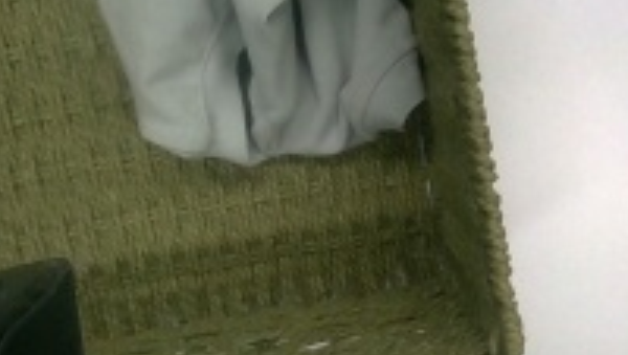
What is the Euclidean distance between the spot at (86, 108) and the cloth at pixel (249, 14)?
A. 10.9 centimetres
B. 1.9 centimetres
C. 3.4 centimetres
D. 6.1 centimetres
A. 10.9 centimetres
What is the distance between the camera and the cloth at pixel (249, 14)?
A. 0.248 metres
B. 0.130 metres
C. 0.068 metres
A. 0.248 metres
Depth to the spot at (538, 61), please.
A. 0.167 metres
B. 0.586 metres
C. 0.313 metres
C. 0.313 metres
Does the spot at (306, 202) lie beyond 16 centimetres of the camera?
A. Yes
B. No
A. Yes
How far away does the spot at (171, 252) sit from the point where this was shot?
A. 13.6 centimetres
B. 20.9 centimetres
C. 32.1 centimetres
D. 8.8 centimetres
C. 32.1 centimetres
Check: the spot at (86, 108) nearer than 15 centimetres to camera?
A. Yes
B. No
B. No
